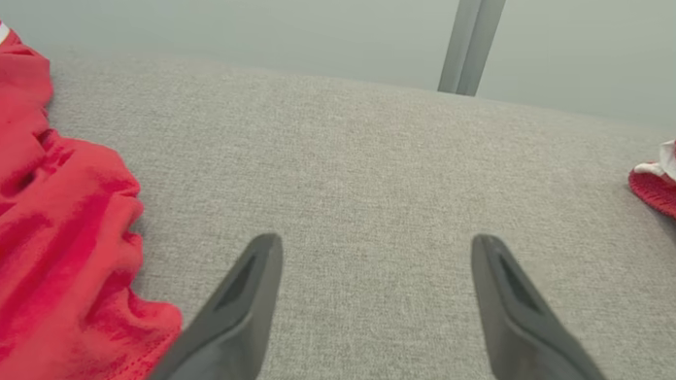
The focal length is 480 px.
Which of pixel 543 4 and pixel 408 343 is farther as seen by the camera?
pixel 543 4

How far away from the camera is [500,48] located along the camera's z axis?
2.104 ft

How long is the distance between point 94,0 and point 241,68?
333 mm

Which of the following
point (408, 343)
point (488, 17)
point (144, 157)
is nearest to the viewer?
point (408, 343)

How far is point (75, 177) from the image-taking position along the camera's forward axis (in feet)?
0.660

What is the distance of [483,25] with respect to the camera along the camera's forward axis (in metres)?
0.617

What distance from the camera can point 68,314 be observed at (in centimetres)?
15.0

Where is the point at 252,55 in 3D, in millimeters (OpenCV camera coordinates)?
(-112, -176, 645)

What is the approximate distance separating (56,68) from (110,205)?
20.3cm

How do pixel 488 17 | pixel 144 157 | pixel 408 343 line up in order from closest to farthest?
pixel 408 343, pixel 144 157, pixel 488 17

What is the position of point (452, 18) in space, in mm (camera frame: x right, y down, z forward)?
(147, -218, 615)

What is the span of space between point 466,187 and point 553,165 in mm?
80

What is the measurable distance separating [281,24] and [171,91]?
12.61 inches

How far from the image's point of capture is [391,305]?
20.3 cm

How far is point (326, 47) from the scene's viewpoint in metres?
0.639

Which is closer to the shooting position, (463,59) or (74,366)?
(74,366)

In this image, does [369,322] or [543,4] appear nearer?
[369,322]

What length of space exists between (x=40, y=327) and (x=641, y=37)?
0.740m

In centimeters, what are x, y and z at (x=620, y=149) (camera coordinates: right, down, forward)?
(21.9, -3.2, 35.8)

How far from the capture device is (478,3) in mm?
602

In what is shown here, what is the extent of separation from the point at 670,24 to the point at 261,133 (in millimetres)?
616

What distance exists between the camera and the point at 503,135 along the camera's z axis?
0.349m

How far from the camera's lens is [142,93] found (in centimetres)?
33.1
